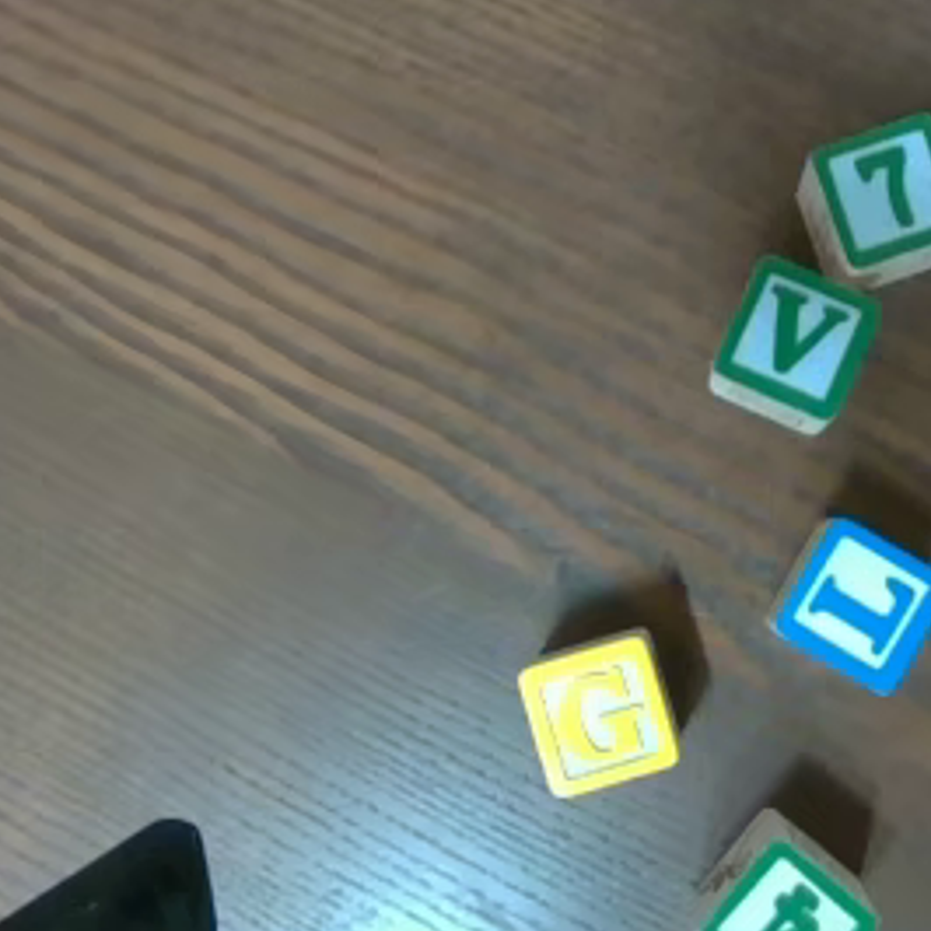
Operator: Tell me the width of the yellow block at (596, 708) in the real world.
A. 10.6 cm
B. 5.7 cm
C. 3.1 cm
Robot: C
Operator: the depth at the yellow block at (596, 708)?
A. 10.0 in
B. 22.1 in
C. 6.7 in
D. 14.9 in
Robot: A
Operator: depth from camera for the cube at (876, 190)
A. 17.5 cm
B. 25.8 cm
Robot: B
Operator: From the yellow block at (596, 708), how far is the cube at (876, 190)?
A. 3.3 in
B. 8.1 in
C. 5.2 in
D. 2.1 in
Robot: C
